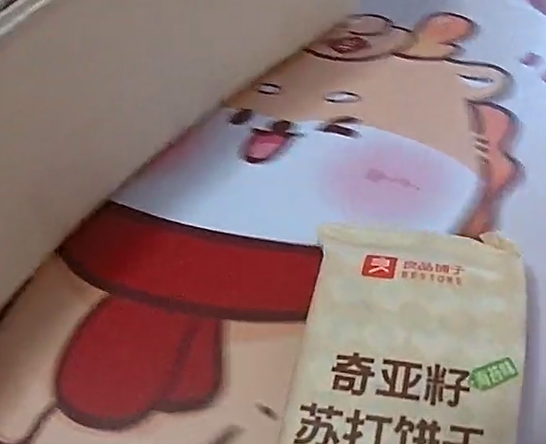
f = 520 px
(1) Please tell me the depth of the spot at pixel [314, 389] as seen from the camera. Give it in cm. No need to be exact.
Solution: roughly 12 cm
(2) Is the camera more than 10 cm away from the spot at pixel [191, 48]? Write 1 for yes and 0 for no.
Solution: 1
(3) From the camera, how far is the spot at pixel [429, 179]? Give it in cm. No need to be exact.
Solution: roughly 17 cm
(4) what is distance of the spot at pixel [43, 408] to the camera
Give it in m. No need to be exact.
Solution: roughly 0.14 m
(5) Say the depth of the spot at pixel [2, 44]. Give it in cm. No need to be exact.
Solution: roughly 12 cm
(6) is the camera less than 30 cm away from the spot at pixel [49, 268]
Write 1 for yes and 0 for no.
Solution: 1
